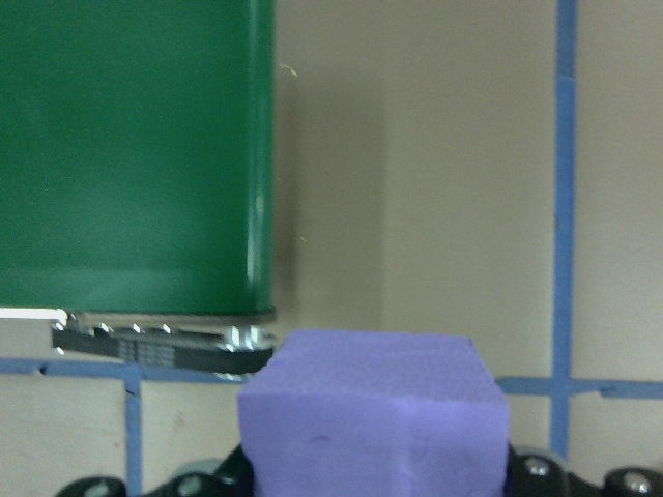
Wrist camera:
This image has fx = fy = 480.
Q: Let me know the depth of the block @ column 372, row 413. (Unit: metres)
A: 0.122 m
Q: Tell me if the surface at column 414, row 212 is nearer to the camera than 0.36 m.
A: yes
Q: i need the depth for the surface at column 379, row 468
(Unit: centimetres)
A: 12.3 cm
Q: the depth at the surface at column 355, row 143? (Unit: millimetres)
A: 267 mm
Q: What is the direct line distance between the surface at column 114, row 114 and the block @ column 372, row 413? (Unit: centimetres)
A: 19.0 cm
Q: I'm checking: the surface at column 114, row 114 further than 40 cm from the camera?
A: no
